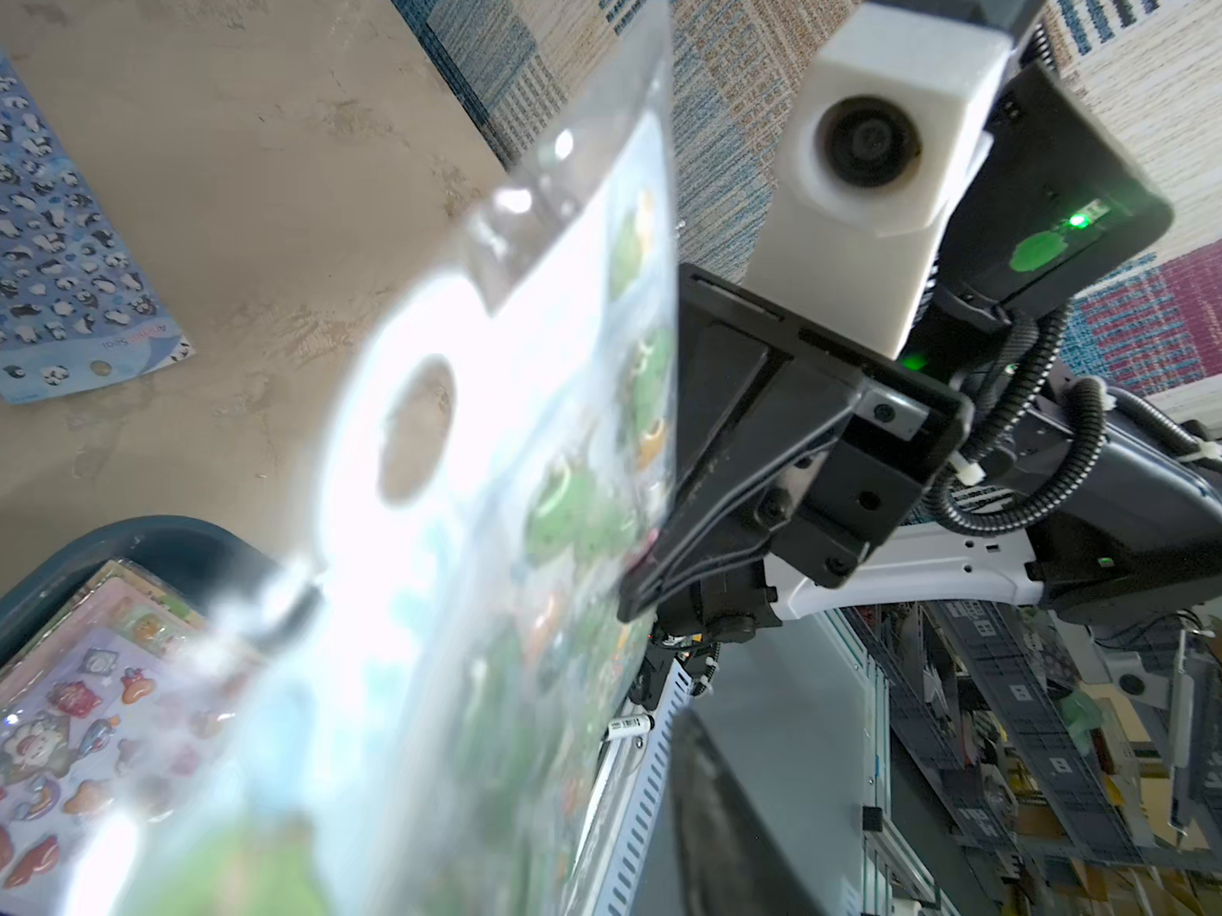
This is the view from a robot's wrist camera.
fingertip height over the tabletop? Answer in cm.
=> 30.2 cm.
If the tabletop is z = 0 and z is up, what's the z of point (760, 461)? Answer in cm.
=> 32.1 cm.
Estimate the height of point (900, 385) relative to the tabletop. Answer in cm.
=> 34.8 cm.
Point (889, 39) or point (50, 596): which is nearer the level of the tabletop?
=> Point (50, 596).
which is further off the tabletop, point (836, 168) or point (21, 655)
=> Point (836, 168).
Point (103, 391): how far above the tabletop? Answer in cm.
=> 0.0 cm.
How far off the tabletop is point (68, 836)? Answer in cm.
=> 3.3 cm.
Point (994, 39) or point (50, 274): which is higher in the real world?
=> Point (994, 39).
